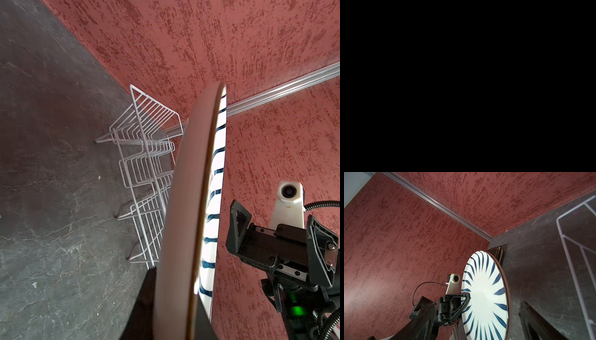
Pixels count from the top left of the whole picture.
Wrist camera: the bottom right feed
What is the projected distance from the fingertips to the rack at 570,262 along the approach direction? Roughly 161 mm
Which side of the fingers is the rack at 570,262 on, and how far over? 266 mm right
